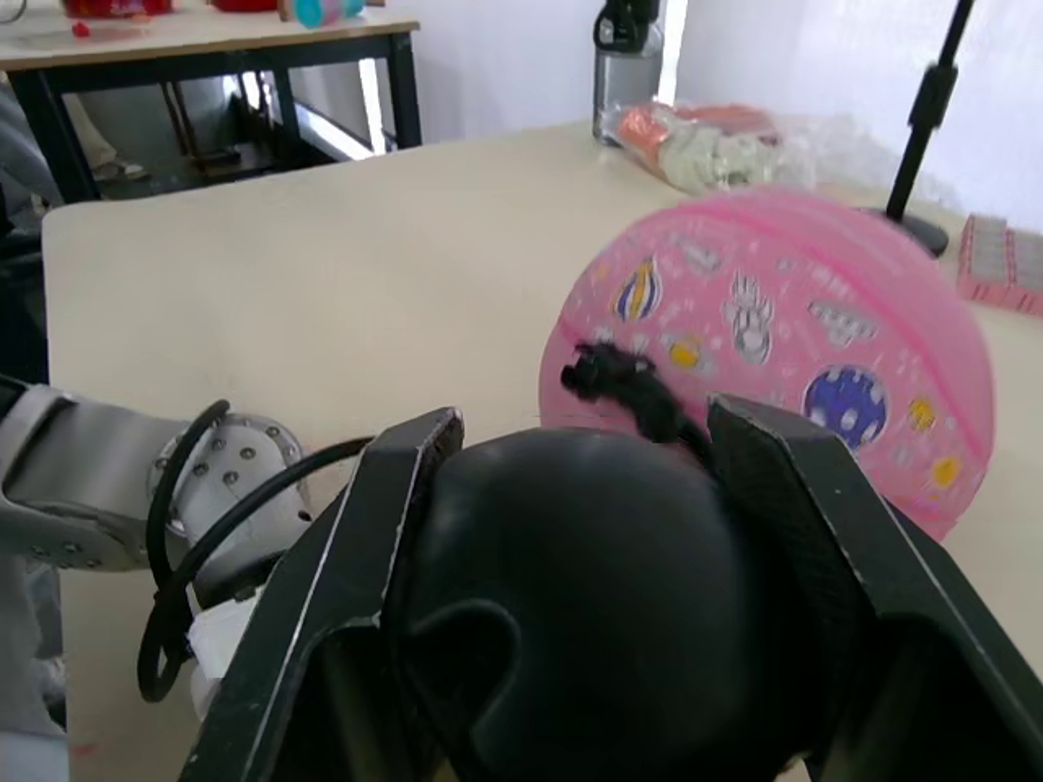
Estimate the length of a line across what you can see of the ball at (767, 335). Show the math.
Physical span ≈ 15.8 cm
Edges: (577, 280), (994, 402)
Span in pixels = sqrt((994 - 577)^2 + (402 - 280)^2) = 434 px
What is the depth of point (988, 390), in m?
0.23
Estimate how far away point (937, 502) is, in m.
0.21
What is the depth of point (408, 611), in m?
0.06
